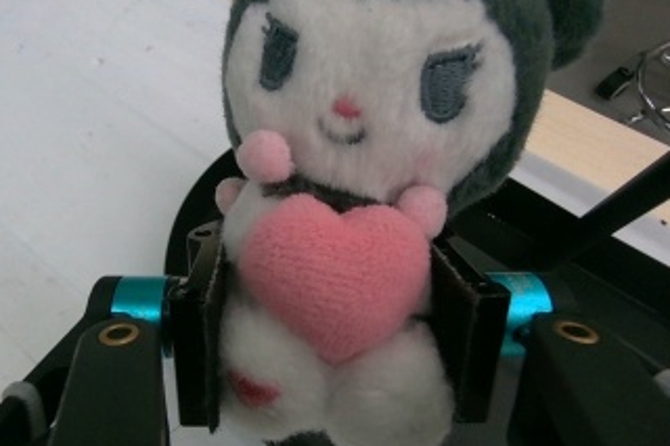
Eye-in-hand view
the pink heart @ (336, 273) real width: 1 inch
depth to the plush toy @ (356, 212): 3 inches
